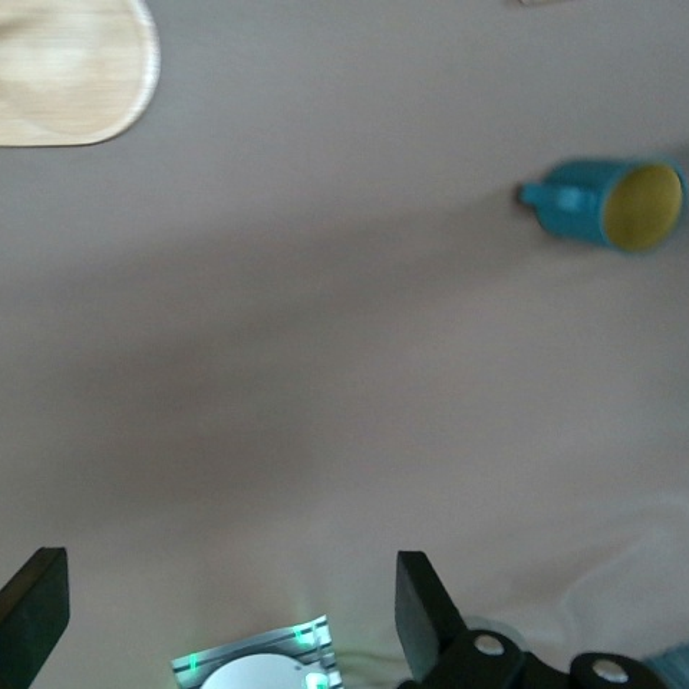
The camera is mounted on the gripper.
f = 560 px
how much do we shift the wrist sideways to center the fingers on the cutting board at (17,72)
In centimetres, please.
left: 18.4 centimetres
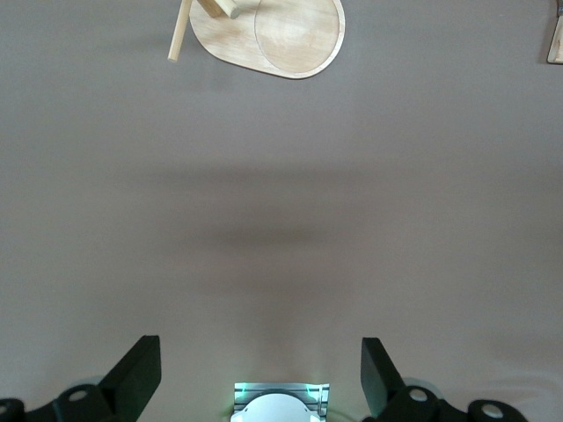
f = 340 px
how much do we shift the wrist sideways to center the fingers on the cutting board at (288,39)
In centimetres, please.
right: 1.5 centimetres
